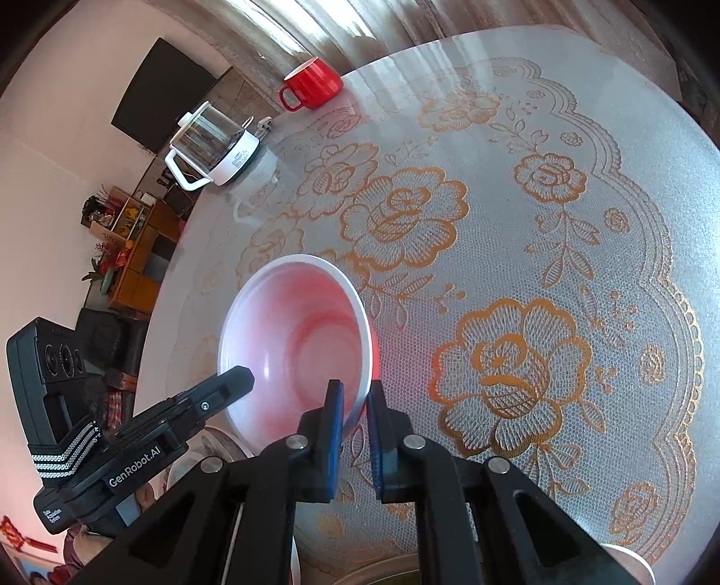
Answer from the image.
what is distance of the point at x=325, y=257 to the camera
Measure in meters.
Approximately 0.238 m
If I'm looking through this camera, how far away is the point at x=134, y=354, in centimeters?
Approximately 191.8 cm
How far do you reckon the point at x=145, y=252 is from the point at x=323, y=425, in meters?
Approximately 2.964 m
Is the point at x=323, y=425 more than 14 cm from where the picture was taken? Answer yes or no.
No
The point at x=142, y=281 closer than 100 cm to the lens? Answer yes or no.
No
